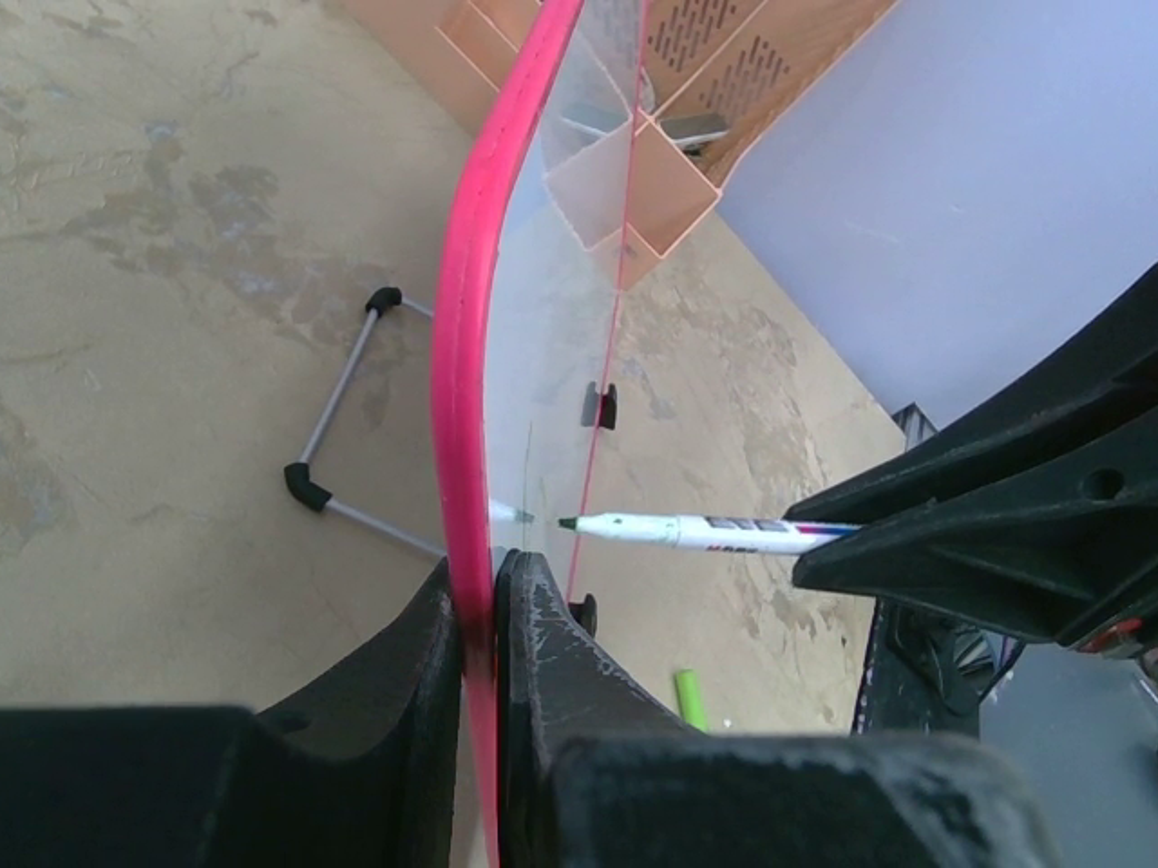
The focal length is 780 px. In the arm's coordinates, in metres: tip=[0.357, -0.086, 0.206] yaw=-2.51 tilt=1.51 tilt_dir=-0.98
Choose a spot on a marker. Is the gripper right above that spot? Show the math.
Marker: pixel (683, 532)
Going straight down, the gripper lands at: (202, 792)
Error right in the picture ≈ 0.072 m
Error up in the picture ≈ 0.044 m
Picture right, in the arm's axes = (cos(yaw), sin(yaw)) = (cos(-2.51), sin(-2.51)) = (-0.807, -0.590)
Picture up, in the arm's axes = (-sin(yaw), cos(yaw)) = (0.590, -0.807)
Move = error right · picture right + error up · picture up = 0.072 · (-0.807, -0.590) + 0.044 · (0.590, -0.807) = (-0.032, -0.078) m
Goal = tip + move = (0.357, -0.086) + (-0.032, -0.078) = (0.325, -0.164) m
Distance to move = √((-0.032)² + (-0.078)²) = 0.084 m
Lined up (within 0.02 m)? 0.084 ≥ 0.02, so no
